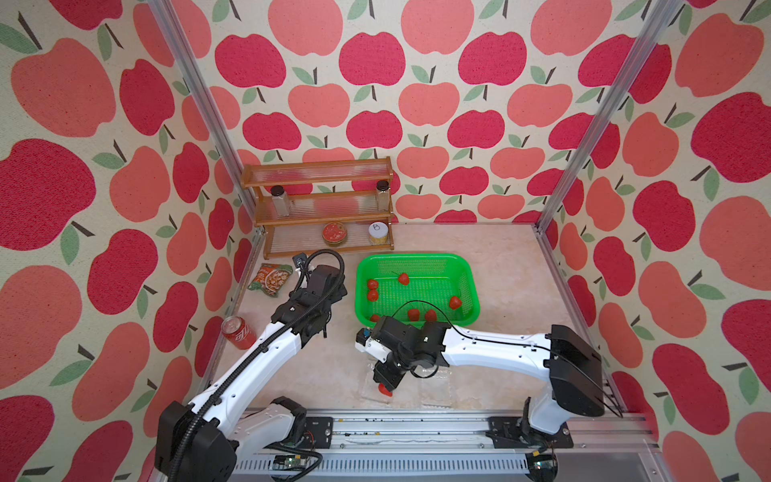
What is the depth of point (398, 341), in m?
0.598
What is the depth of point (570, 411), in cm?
47.9
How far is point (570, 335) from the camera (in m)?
0.463
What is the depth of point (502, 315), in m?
0.966
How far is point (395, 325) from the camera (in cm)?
61.7
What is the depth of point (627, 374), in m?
0.826
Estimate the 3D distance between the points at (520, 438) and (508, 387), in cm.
12.2
